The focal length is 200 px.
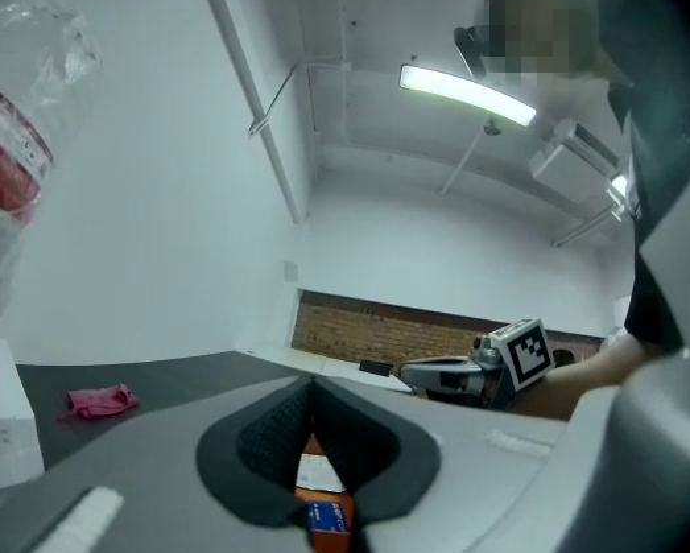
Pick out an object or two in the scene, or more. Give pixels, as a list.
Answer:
- orange tray [334, 541]

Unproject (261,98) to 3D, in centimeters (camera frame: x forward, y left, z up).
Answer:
(81.0, 40.5, 98.2)

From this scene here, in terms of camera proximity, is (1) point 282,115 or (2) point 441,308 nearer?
(1) point 282,115

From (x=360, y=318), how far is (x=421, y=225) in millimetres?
1266

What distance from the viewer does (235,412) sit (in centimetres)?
5.6

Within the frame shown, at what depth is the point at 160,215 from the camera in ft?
1.554

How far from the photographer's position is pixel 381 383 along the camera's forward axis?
1217mm

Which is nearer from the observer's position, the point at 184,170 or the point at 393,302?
the point at 184,170

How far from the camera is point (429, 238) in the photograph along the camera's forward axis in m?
2.210

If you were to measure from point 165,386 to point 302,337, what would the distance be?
1.629 meters

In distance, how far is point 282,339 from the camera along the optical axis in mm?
1784

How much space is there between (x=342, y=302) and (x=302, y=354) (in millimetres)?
694

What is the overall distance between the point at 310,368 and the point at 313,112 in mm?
2276

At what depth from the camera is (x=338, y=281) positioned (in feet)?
6.667

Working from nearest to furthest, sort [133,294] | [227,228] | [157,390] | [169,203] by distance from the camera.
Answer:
1. [157,390]
2. [133,294]
3. [169,203]
4. [227,228]

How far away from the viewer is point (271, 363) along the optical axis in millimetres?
1070

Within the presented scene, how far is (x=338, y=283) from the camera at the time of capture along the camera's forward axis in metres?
2.028

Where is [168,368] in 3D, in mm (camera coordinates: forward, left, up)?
(496, 614, -335)
